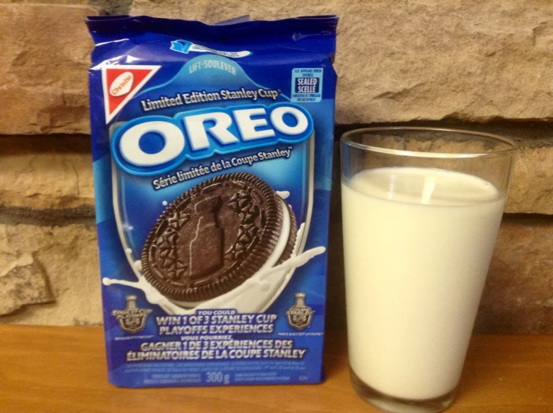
The glass of milk at column 418, row 255 is less than 0.2 m from camera, true?
A) No
B) Yes
=> A
Quick check: how far is the oreo cookie package at column 212, row 198 from the glass of milk at column 418, row 255?
A) 0.077 m
B) 0.110 m
=> B
Tell me how far into the scene the glass rim at column 430, row 154 sits, measured from the camera.
A) 0.691 m
B) 1.299 m
C) 0.368 m
=> C
how far is it the glass rim at column 430, row 154 to the spot at pixel column 542, row 111
A) 0.013 m
B) 0.027 m
C) 0.057 m
D) 0.120 m
=> D
is the oreo cookie package at column 212, row 198 further away than 0.2 m from cam
A) No
B) Yes
=> B
Need depth of the spot at pixel column 123, row 280 from the camera.
A) 0.062 m
B) 0.403 m
C) 0.115 m
D) 0.215 m
=> B
How far away does the spot at pixel column 542, row 111 sit from the point where this was shot?
A) 0.938 m
B) 0.214 m
C) 0.448 m
=> C
